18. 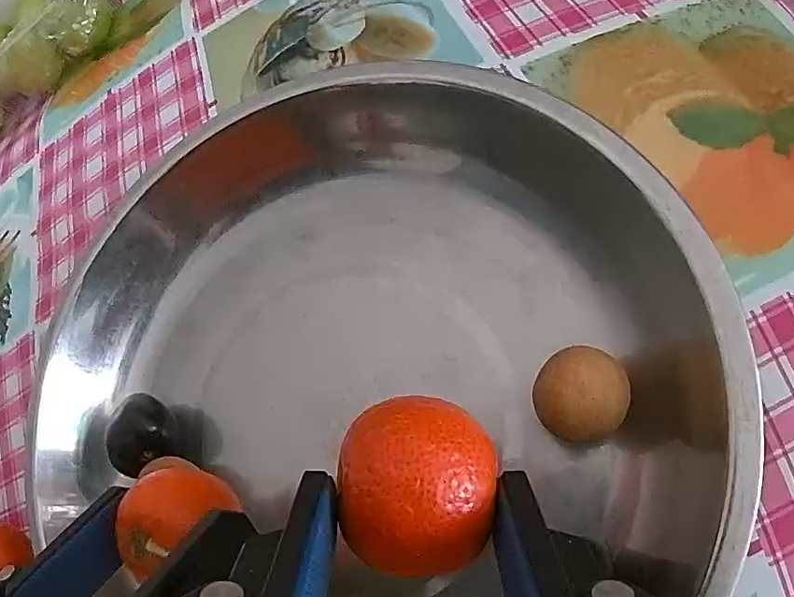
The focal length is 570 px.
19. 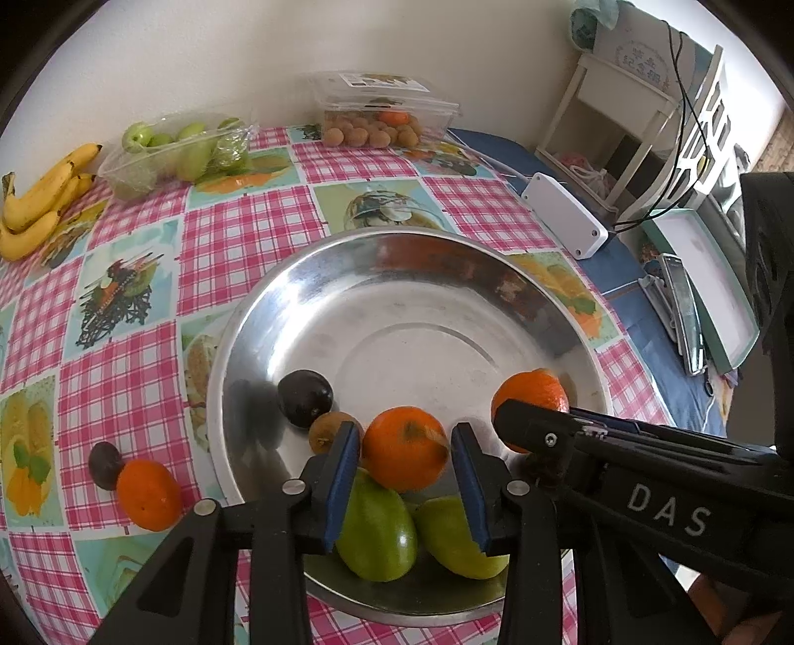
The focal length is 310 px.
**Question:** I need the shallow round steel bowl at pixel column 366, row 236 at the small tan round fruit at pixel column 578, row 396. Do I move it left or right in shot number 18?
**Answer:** Right

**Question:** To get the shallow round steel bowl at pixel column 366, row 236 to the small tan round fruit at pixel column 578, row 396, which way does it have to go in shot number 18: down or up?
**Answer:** Down

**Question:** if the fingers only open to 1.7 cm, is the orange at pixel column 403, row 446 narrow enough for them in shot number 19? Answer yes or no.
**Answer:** No

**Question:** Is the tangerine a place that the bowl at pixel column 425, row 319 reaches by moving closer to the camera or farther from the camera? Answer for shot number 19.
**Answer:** Closer

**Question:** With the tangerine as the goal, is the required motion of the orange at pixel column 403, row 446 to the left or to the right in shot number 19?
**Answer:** Right

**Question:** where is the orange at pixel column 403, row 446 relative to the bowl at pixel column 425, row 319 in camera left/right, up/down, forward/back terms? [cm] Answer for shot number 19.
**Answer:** Left: 1.5 cm; down: 5.6 cm; back: 9.6 cm

